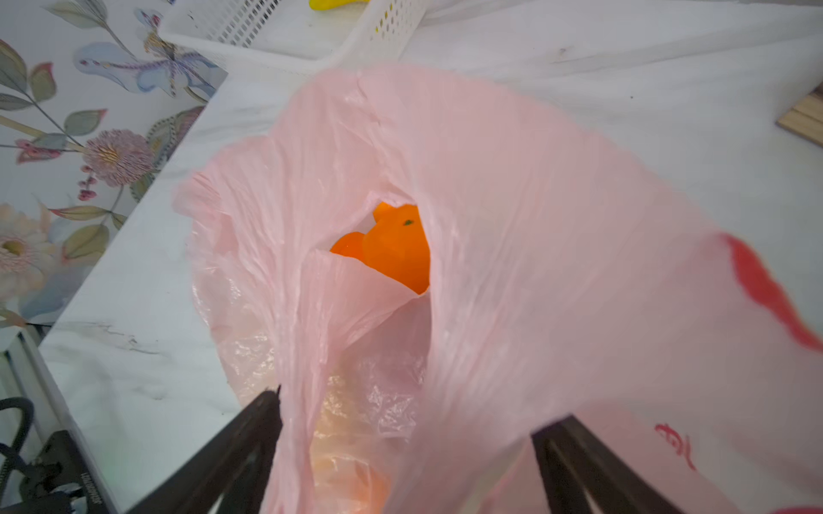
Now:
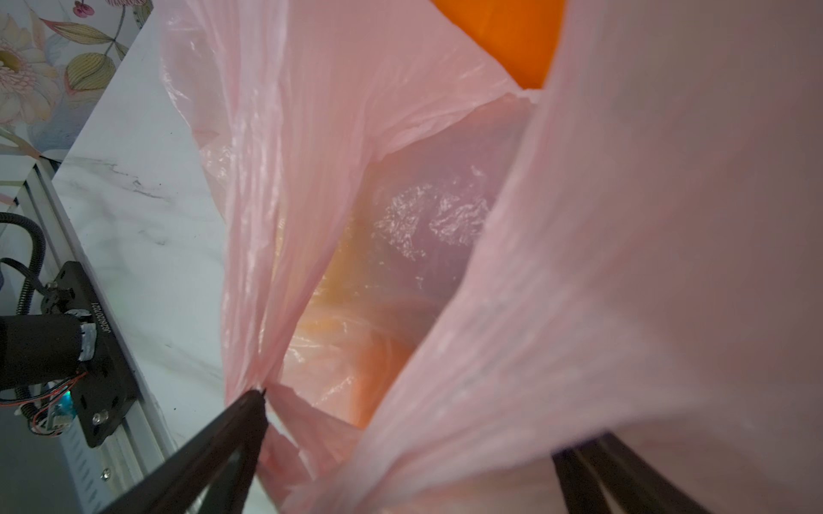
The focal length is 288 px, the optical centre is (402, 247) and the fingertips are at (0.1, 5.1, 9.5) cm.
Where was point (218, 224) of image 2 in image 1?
[217, 375]
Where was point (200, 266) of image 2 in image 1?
[199, 415]
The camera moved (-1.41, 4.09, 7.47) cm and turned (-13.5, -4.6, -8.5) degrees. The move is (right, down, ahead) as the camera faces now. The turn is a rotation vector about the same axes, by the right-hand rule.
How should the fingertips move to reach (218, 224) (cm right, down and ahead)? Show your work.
Match in image 1: (217, 375)
Lens distortion: small, but non-square pixels can throw off triangulation
Depth ≈ 27.5 cm
Right of the camera ≈ -17.6 cm
Down from the camera ≈ -2.0 cm
Offset = (right, down, depth) - fingertips = (-17.6, -2.0, 27.5) - (0.1, 5.1, 9.5) = (-17.7, -7.1, 18.0) cm
Would closing now pinch that exact spot? no
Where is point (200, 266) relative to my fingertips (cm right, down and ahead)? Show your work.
Match in image 1: (199, 415)
Lens distortion: small, but non-square pixels can throw off triangulation
Depth ≈ 27.5 cm
Right of the camera = (x - centre x) · depth / focal length = (200 - 402) · 27.5 / 288 = -19.3 cm
Down from the camera = (y - centre y) · depth / focal length = (266 - 247) · 27.5 / 288 = 1.8 cm
Offset = (right, down, depth) - fingertips = (-19.3, 1.8, 27.5) - (0.1, 5.1, 9.5) = (-19.4, -3.3, 18.0) cm
Would closing now pinch that exact spot? no
